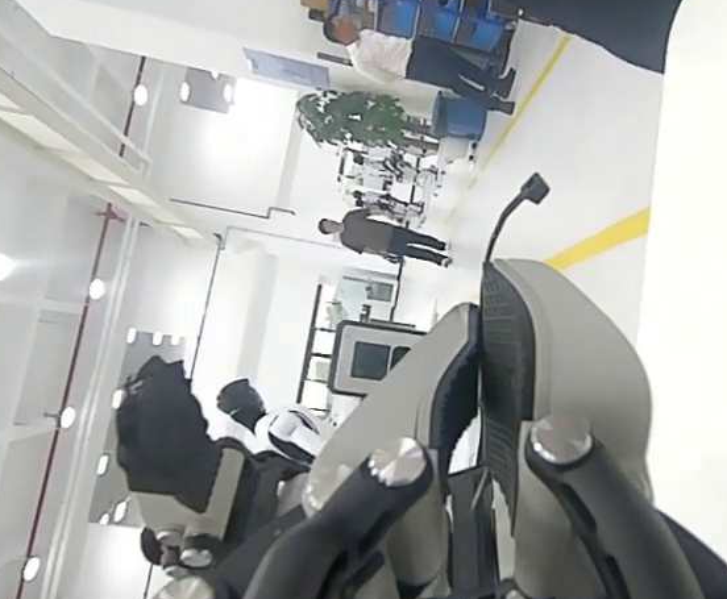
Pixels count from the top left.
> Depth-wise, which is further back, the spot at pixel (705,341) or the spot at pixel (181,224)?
the spot at pixel (181,224)
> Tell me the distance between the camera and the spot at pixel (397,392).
0.11 m
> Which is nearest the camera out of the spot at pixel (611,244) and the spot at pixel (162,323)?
the spot at pixel (611,244)
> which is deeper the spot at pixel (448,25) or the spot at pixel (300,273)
the spot at pixel (300,273)
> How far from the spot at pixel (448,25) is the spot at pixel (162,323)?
4.72 m
